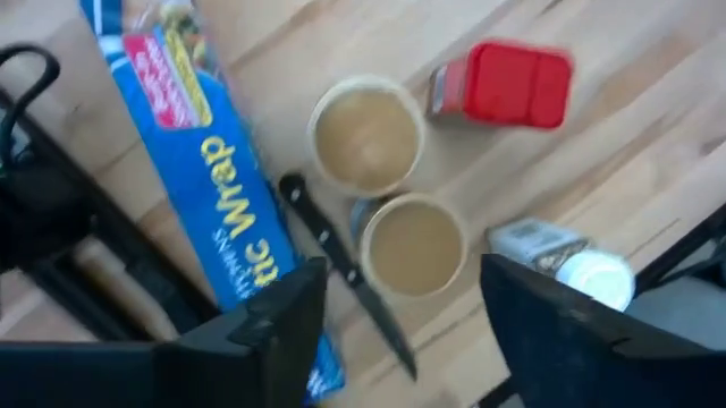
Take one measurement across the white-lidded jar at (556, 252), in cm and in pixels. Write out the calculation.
Actual size ≈ 10.2 cm
Opposite edges: (501, 227), (635, 289)
Apparent size = √((635 − 501)² + (289 − 227)²) = 148 px
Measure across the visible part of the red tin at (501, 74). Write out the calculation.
Actual size ≈ 4.9 cm
Opposite edges: (494, 124), (507, 40)
Apparent size = √((507 − 494)² + (124 − 40)²) = 85 px
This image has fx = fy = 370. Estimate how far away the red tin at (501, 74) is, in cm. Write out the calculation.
Depth = focal length × actual size / apparent size = 370 × 4.9 / 85 = 21.3 cm
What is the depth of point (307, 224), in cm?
29.0
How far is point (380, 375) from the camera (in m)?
0.332
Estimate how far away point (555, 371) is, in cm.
7.0
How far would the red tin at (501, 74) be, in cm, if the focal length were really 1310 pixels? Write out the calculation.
Depth = focal length × actual size / apparent size = 1310 × 4.9 / 85 = 75.5 cm
